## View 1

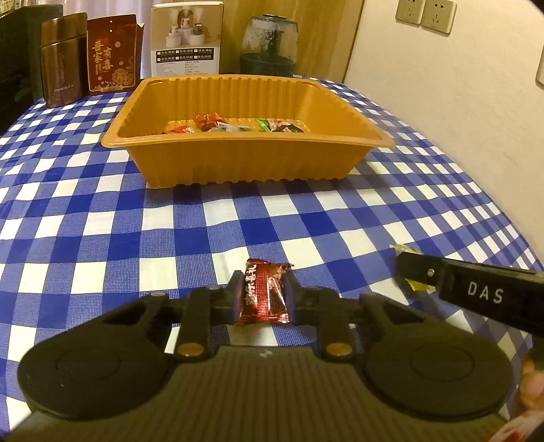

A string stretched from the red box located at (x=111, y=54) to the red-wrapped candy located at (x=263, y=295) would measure fifty-two centimetres.
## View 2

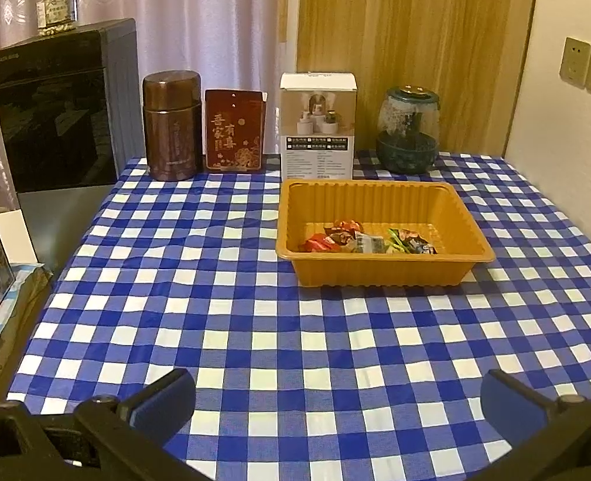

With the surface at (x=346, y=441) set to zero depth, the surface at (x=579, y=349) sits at eight centimetres.
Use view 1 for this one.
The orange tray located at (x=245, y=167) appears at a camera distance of twenty-three centimetres.
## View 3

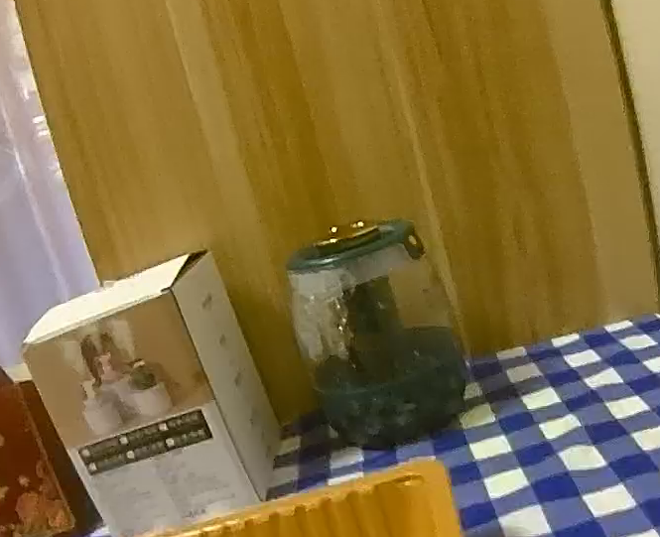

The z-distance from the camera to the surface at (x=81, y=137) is sixty-four centimetres.
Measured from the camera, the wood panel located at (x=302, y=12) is sixty-three centimetres away.
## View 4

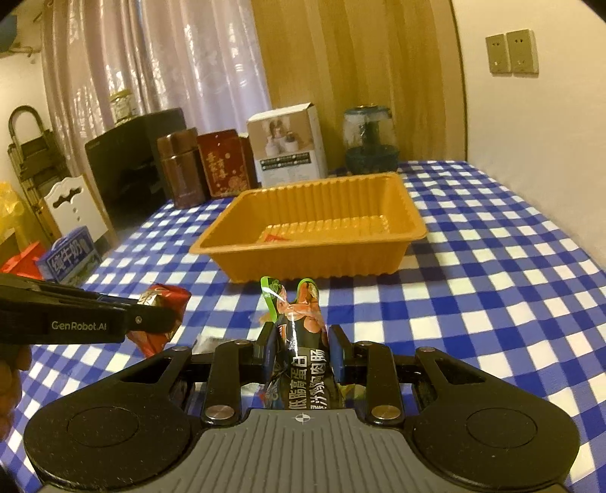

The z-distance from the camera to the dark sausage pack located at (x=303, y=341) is thirteen centimetres.
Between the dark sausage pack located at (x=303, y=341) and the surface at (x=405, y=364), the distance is six centimetres.
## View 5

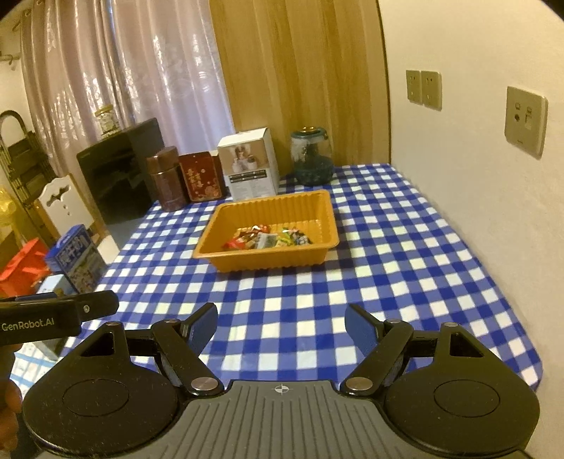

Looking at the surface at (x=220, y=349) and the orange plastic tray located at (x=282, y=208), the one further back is the orange plastic tray located at (x=282, y=208).
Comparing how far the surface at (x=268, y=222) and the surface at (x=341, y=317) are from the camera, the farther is the surface at (x=268, y=222).
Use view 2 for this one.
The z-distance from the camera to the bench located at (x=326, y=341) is forty-nine centimetres.
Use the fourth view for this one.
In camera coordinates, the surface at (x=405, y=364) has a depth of eight centimetres.
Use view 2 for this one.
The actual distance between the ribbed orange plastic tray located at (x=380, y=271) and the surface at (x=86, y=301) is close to thirty-eight centimetres.
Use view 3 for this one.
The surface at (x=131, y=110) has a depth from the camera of sixty-four centimetres.
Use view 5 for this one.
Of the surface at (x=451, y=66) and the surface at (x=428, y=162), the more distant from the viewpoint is the surface at (x=428, y=162).
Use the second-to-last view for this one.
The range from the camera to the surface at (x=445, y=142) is sixty-five centimetres.
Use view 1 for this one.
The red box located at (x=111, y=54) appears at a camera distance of thirty-six centimetres.
